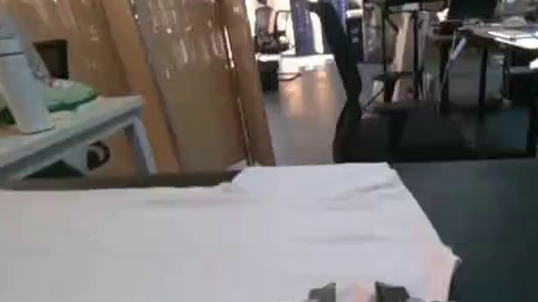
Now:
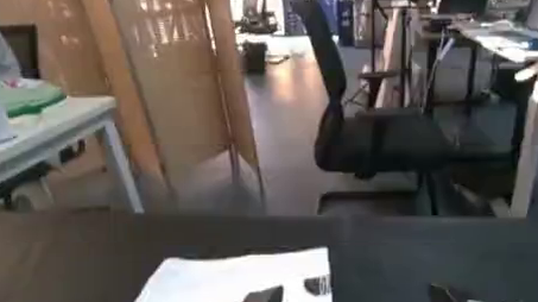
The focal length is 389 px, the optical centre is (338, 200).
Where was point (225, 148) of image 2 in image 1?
[242, 157]
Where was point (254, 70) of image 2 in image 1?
[267, 87]
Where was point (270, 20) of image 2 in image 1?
[281, 40]
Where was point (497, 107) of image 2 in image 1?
[509, 111]
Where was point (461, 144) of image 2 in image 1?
[476, 146]
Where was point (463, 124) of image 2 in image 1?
[477, 129]
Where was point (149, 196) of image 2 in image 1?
hidden
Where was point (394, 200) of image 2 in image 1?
hidden
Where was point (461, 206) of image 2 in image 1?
hidden
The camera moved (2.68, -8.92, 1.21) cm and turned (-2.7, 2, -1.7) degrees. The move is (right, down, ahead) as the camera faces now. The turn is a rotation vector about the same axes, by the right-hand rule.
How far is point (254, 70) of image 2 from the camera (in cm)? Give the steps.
Same point in image 1: (267, 87)
Lens distortion: small
Corrected for the turn = (267, 87) rotated by (2.7, -2, 1.7) degrees = (255, 64)
Parallax in y = 64 − 70 = -6 px, too small to triangulate
Estimated depth ≈ 516.0 cm
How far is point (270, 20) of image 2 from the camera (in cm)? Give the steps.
Same point in image 1: (281, 40)
Lens distortion: small
Corrected for the turn = (281, 40) rotated by (2.7, -2, 1.7) degrees = (271, 15)
Parallax in y = 15 − 20 = -5 px, too small to triangulate
Estimated depth ≈ 520.6 cm
